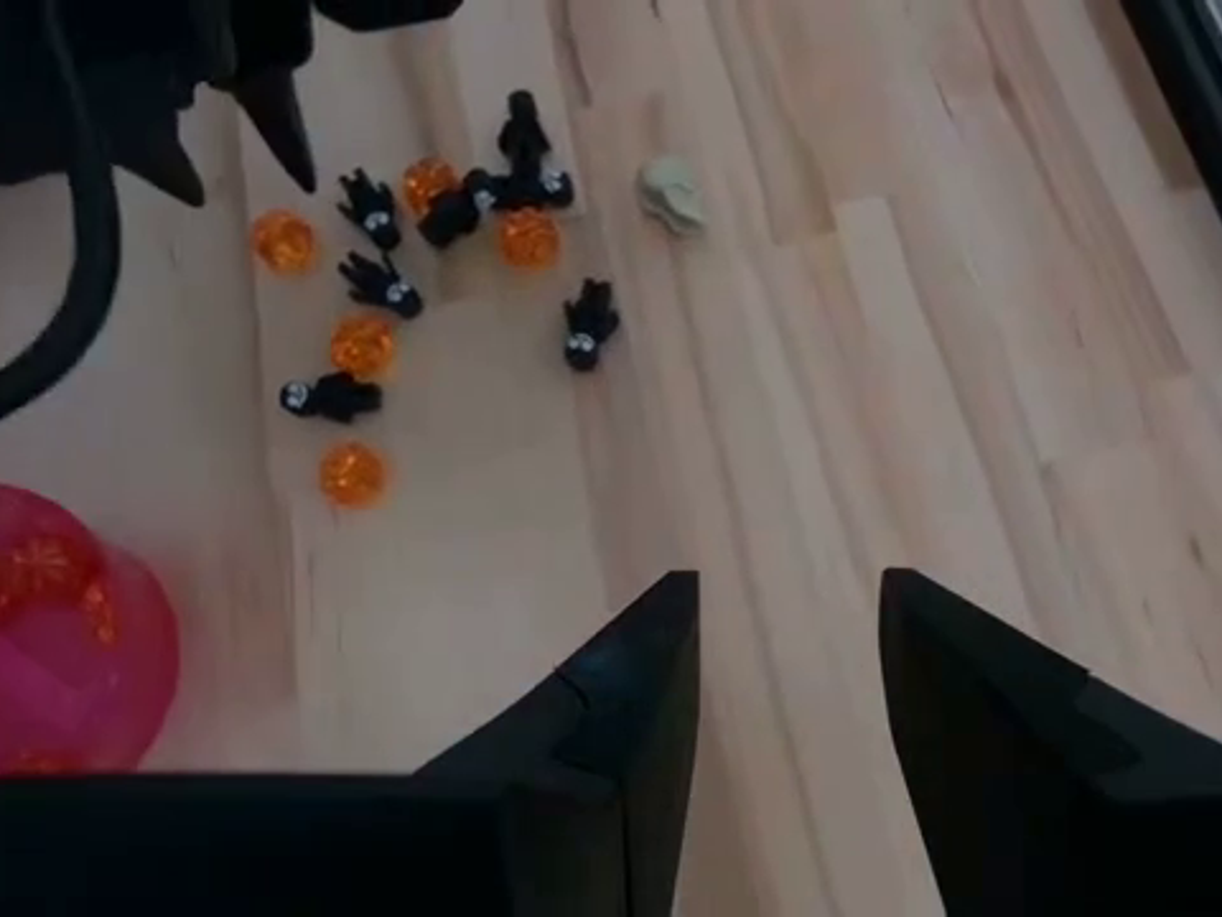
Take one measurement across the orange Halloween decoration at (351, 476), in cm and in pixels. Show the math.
True span: about 2.3 cm
Edges: (322, 476), (385, 476)
Span in the image = 385 - 322 = 63 px
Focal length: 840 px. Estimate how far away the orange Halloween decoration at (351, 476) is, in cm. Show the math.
Depth = focal length * true span / span in the image = 840 * 2.3 / 63 = 30.7 cm
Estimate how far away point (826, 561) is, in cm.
30.1
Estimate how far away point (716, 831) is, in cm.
27.5
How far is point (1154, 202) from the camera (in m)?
0.346
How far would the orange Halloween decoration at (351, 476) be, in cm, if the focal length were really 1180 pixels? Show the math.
Depth = focal length * true span / span in the image = 1180 * 2.3 / 63 = 43.1 cm
